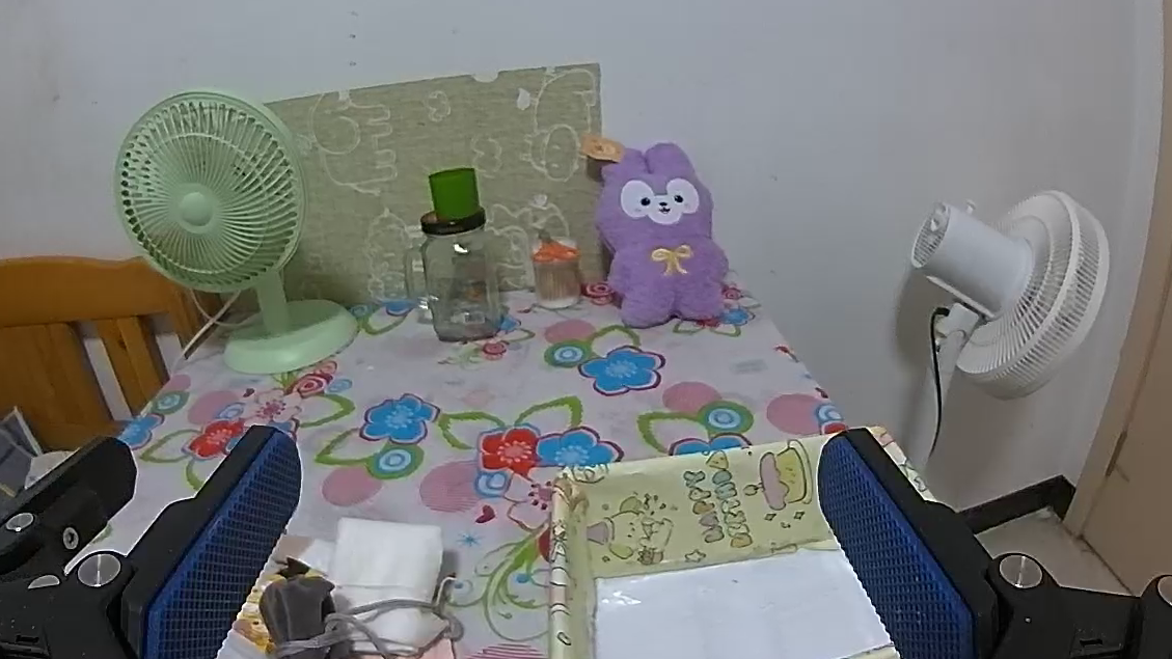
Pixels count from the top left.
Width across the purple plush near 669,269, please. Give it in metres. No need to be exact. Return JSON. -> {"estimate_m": 0.12}
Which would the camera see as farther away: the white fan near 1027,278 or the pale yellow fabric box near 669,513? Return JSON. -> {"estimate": "white fan"}
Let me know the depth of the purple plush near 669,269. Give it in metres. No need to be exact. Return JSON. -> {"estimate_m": 0.69}
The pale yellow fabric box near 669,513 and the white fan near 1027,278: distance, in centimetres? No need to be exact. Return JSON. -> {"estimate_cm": 63}
